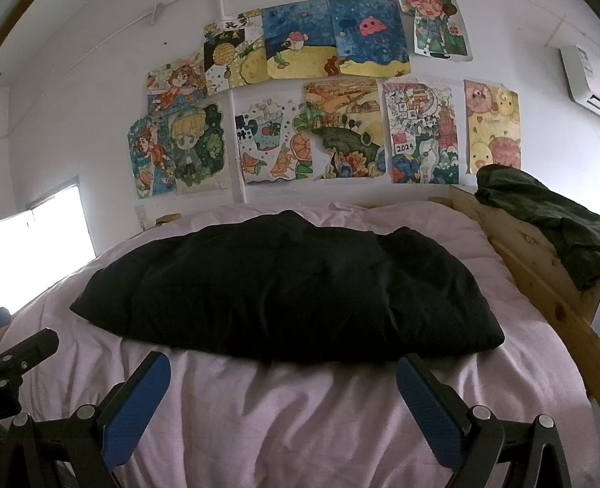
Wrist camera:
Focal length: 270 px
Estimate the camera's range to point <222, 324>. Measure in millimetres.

238

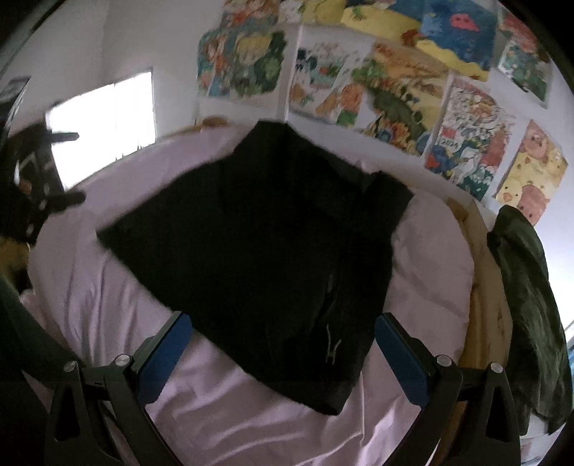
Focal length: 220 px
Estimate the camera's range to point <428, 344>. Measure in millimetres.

271

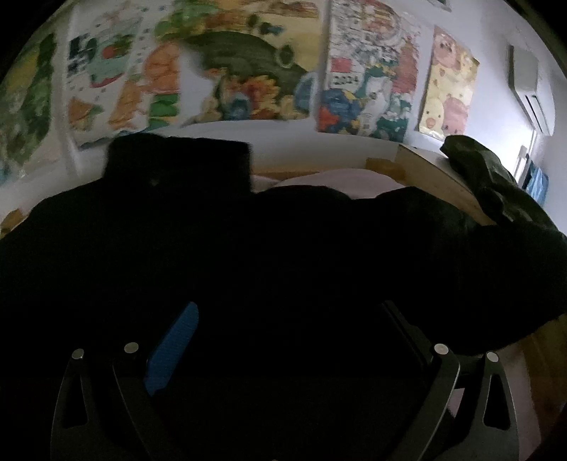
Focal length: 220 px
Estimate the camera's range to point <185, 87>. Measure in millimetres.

287

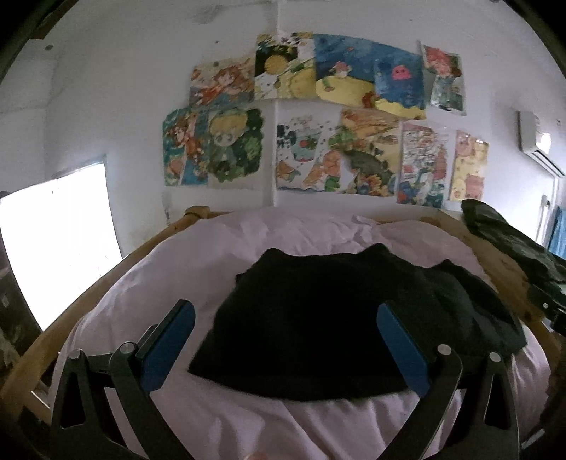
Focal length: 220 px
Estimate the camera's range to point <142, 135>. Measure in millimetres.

830

